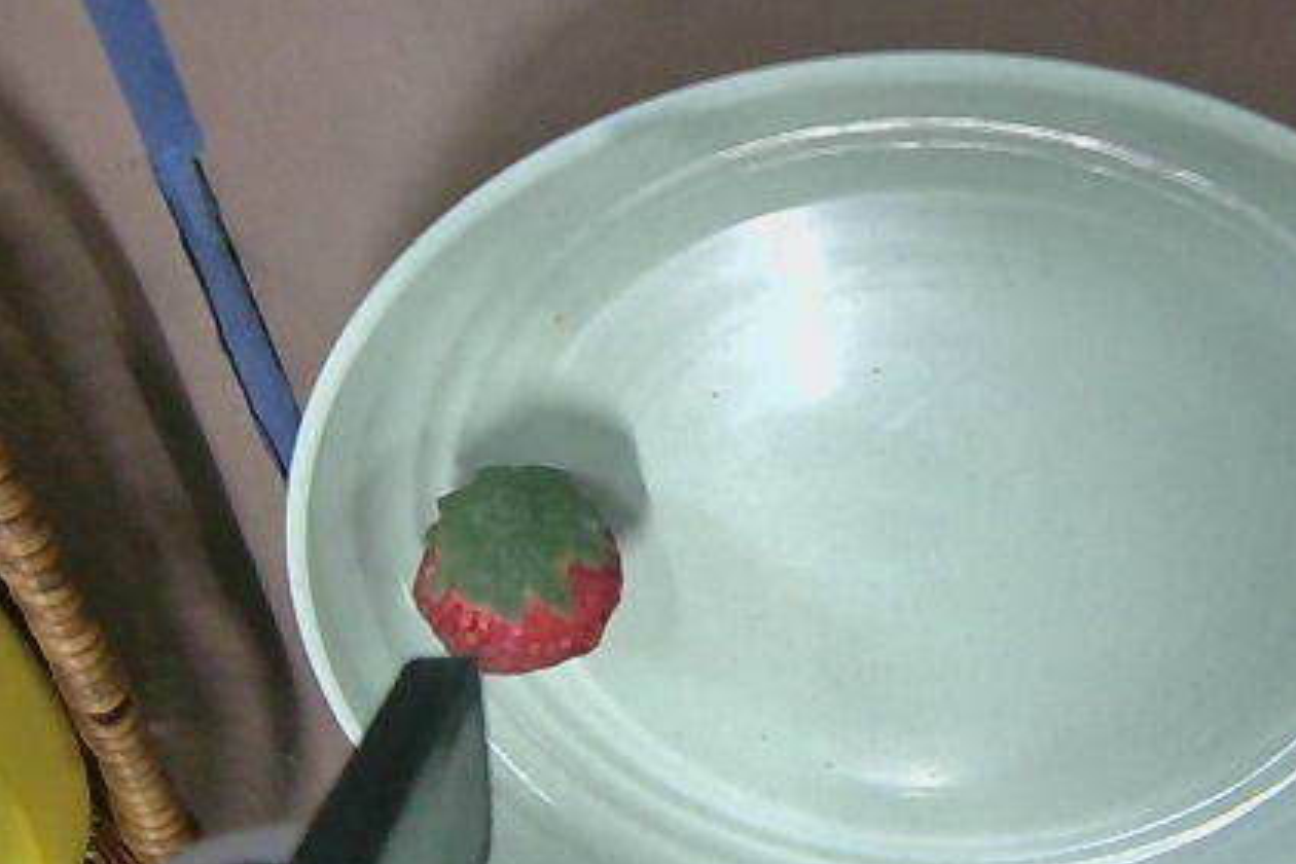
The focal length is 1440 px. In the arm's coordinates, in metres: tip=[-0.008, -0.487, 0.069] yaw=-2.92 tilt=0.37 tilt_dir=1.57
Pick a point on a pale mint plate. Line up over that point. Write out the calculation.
Pale mint plate: pixel (1022, 411)
Going straight down, the gripper lands at: (931, 365)
Offset right in the image ≈ 0.014 m
Offset up in the image ≈ -0.008 m
Image right, in the arm's axes = (cos(yaw), sin(yaw)) = (cos(-2.92), sin(-2.92)) = (-0.976, -0.220)
Image up, in the arm's axes = (-sin(yaw), cos(yaw)) = (0.220, -0.976)
Move = offset right · image right + offset up · image up = 0.014 · (-0.976, -0.220) + (-0.008) · (0.220, -0.976) = (-0.015, 0.005) m
New position = tip + move = (-0.008, -0.487) + (-0.015, 0.005) = (-0.023, -0.482) m
Distance to move = √((-0.015)² + 0.005²) = 0.016 m
Lined up already (within 0.02 m)? 0.016 < 0.02, so yes
